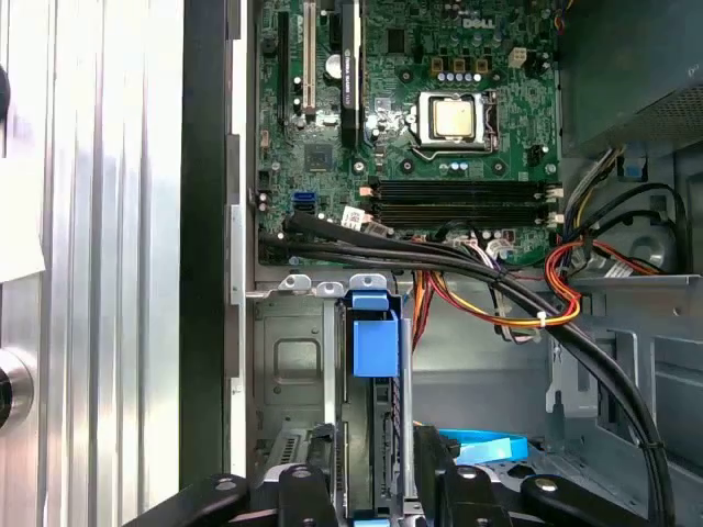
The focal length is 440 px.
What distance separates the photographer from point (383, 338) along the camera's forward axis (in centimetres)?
20.3

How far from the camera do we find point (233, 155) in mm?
192

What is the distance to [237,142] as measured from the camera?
0.634 feet

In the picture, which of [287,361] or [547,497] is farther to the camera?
[287,361]

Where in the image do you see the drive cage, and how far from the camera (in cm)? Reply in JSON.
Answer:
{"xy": [288, 361], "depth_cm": 35.2}

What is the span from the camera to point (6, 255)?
0.349m

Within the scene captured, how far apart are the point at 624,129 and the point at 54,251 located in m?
0.445

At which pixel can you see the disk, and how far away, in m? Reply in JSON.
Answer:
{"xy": [376, 423], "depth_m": 0.205}

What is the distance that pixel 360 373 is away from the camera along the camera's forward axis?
0.201 meters

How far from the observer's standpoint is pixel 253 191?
0.332 meters

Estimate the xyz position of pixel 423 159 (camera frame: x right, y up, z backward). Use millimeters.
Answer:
(57, 88, -348)

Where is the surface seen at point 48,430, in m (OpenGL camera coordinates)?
(-0.245, -0.131, -0.347)

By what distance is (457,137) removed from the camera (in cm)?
34.8

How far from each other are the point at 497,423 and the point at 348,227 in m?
0.213

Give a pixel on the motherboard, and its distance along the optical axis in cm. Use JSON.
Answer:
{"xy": [438, 66], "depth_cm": 35.1}

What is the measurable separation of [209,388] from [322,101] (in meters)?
0.249

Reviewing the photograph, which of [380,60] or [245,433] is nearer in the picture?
[245,433]

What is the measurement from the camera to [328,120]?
346 mm

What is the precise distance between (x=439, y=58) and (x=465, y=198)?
0.379ft

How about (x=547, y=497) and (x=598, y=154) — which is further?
(x=598, y=154)
